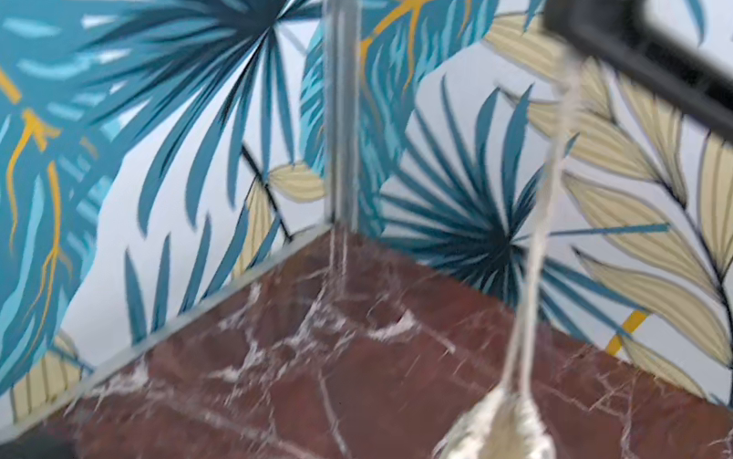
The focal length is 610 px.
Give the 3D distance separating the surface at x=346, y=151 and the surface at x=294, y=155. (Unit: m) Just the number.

0.086

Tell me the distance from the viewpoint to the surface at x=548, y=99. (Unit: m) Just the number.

0.709

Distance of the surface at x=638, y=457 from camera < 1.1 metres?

Yep

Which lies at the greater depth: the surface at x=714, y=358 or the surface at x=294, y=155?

surface at x=294, y=155

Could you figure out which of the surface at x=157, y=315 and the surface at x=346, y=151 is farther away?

surface at x=346, y=151

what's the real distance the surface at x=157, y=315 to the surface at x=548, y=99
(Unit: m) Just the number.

0.511

